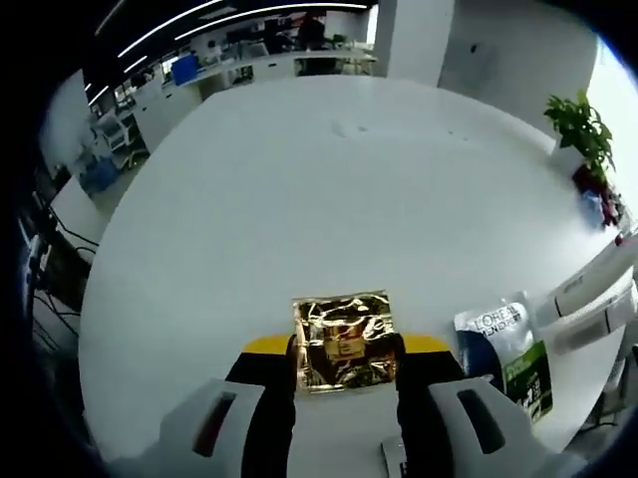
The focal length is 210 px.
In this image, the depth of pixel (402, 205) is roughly 22.3 centimeters.
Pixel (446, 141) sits 33.1 centimeters from the camera.
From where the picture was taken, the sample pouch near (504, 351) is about 12.9 centimeters away.
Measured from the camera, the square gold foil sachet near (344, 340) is 12.2 centimeters away.
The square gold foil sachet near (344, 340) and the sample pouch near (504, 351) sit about 15.1 centimeters from each other.
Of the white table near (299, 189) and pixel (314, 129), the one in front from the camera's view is the white table near (299, 189).
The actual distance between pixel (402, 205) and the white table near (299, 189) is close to 11.6 centimeters.
